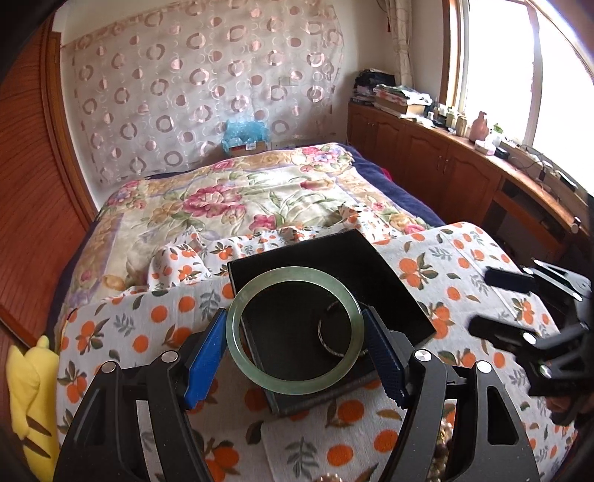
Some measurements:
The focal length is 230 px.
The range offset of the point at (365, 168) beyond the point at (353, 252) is 90.4 centimeters.
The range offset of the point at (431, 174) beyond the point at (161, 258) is 73.8 centimeters.
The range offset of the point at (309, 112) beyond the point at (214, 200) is 79.9 centimeters.
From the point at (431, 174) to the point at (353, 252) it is 140.4 centimeters.
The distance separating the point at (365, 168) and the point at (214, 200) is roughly 77.8 centimeters.
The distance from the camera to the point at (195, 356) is 7.4 centimeters.
